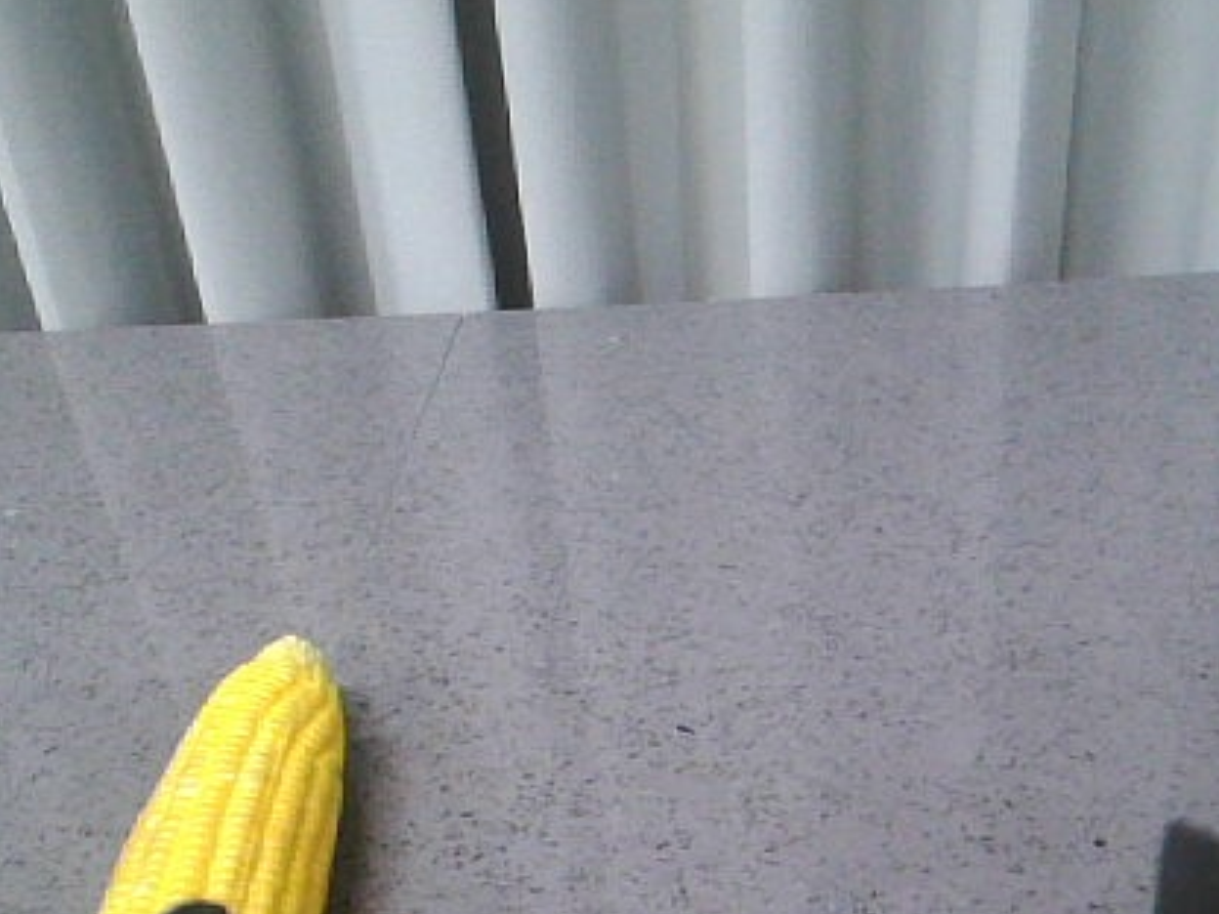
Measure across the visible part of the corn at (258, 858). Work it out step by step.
Real size ~ 4.7 cm
Endpoints: (143, 812), (326, 885)
Size in pixels = sqrt((326 - 143)**2 + (885 - 812)**2) = 197 px
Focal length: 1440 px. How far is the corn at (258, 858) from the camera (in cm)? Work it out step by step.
Depth = focal length * real size / size in pixels = 1440 * 4.7 / 197 = 34.4 cm
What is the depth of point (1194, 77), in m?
0.706
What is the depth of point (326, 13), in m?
0.695
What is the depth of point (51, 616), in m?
0.521
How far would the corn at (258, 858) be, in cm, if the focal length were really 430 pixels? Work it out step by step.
Depth = focal length * real size / size in pixels = 430 * 4.7 / 197 = 10.3 cm
